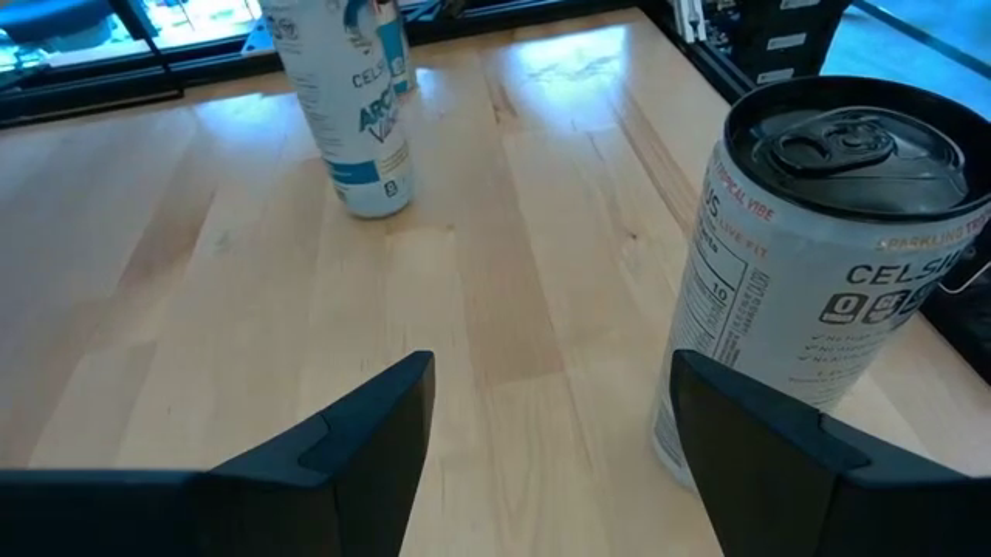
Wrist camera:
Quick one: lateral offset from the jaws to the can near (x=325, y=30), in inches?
3.9 inches left
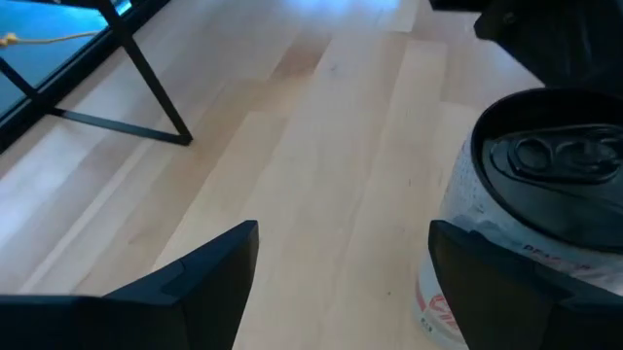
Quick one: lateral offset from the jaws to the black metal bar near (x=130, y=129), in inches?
8.0 inches left
